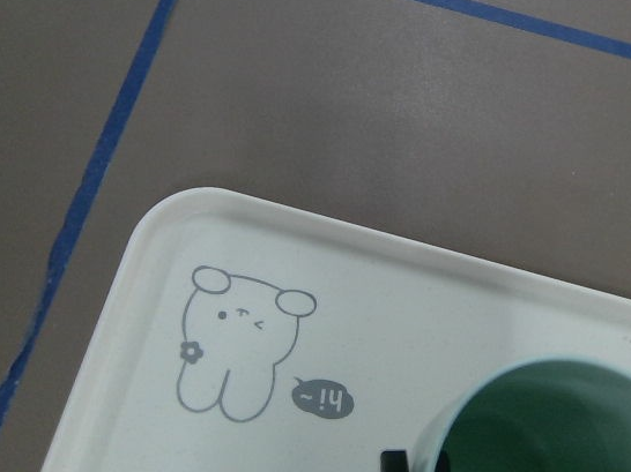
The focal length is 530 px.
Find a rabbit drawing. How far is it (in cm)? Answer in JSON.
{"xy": [243, 341], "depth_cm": 24.9}
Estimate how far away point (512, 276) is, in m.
0.265
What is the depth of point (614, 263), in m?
0.279
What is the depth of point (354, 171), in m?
0.279
